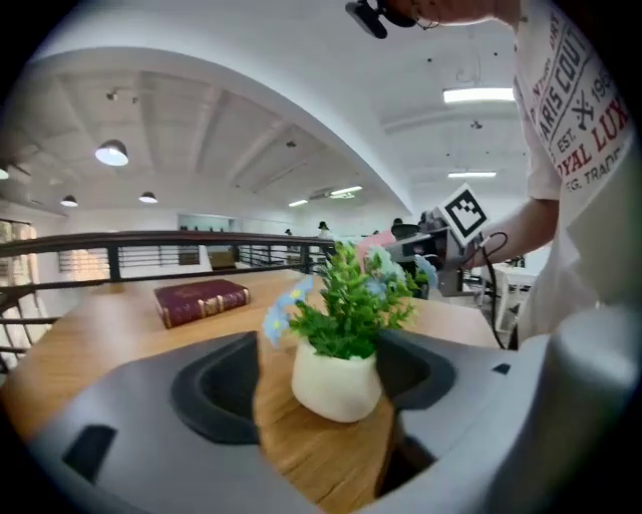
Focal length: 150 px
camera depth of pixel x=192, y=293 = 0.30 m
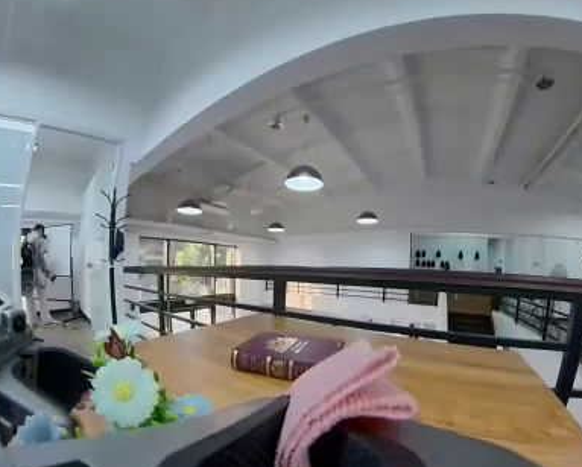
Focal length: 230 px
camera depth of pixel x=417, y=139 = 3.88 m
